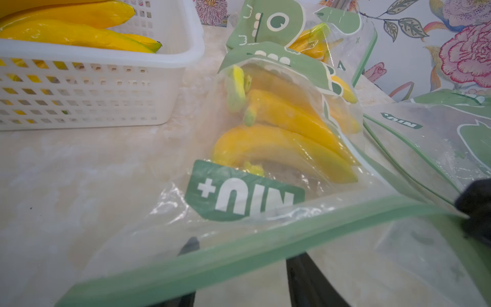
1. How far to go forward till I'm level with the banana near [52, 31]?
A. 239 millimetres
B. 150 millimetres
B.
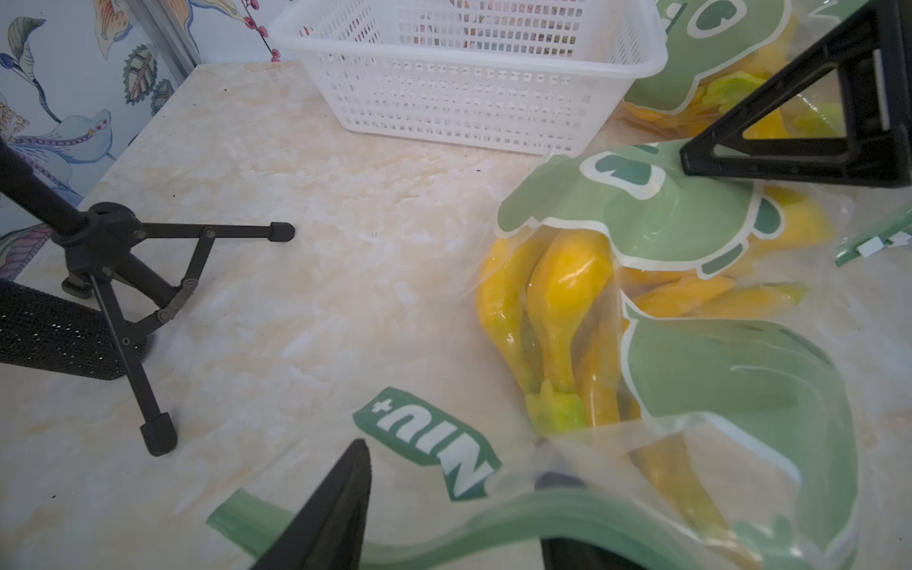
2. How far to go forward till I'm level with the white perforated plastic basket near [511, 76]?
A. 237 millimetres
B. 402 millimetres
A.
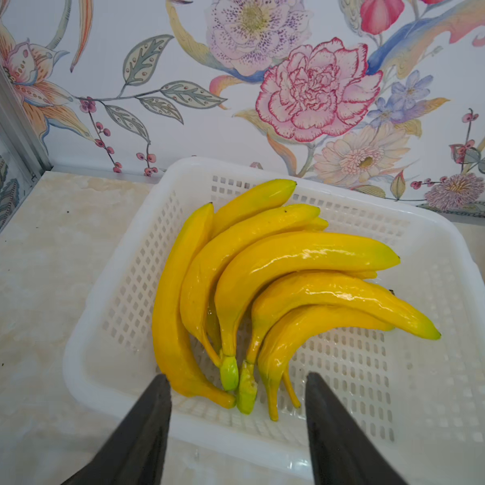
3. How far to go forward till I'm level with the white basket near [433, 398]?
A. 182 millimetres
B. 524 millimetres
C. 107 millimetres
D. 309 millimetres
C.
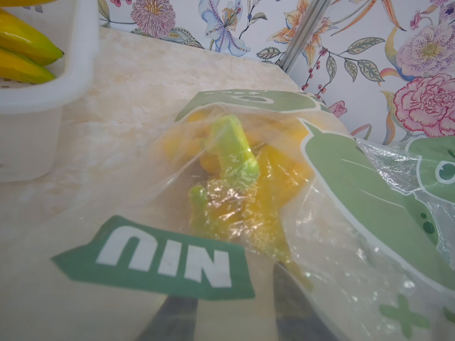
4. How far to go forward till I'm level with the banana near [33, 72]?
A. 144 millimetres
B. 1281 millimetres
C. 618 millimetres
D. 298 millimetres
A.
